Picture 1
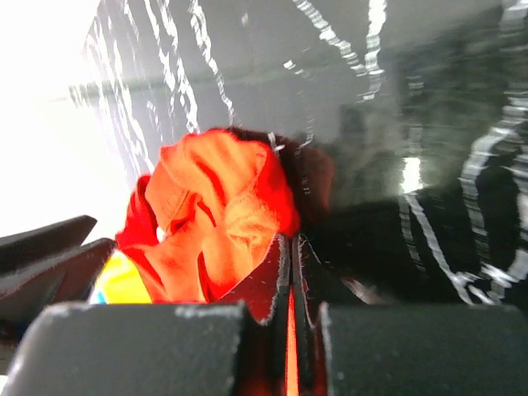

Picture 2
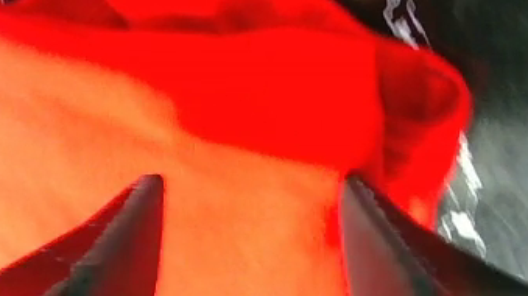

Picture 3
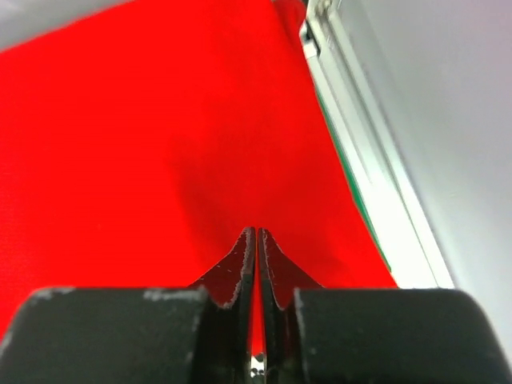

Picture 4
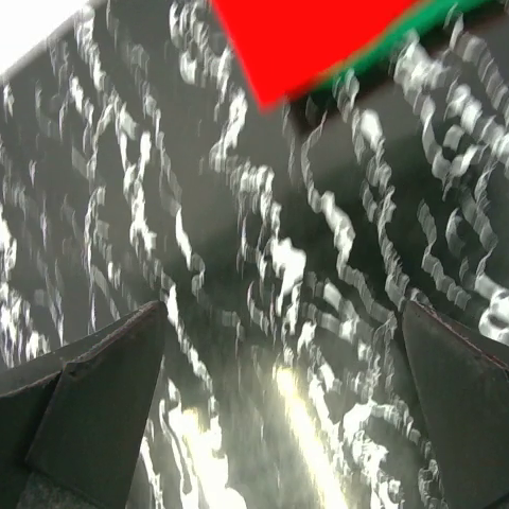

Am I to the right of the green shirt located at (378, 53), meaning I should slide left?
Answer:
no
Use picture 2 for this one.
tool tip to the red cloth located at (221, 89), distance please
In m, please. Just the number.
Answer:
0.027
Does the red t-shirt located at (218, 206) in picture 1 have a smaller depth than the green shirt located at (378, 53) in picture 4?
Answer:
yes
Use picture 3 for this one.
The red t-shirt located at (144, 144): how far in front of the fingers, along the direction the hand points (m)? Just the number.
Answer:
0.080
